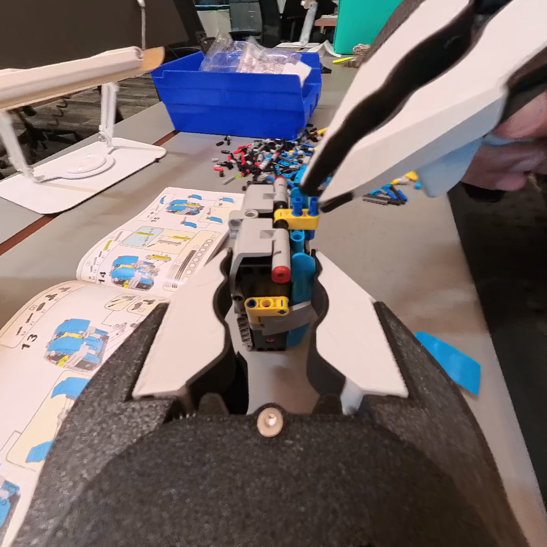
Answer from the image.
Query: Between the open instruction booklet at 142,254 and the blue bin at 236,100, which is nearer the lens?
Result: The open instruction booklet is closest.
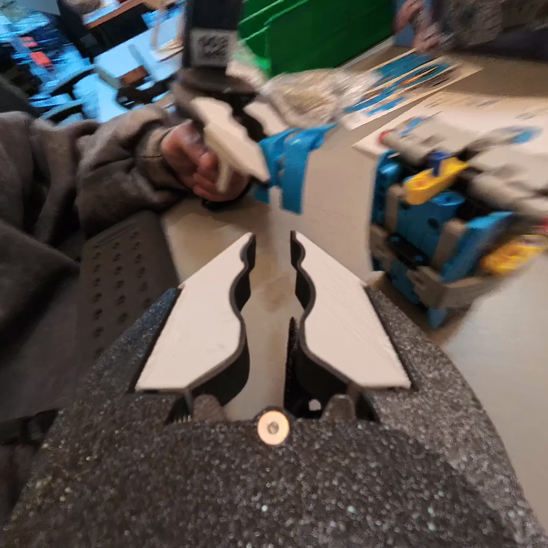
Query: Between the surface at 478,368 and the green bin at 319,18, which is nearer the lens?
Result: The surface at 478,368 is closest.
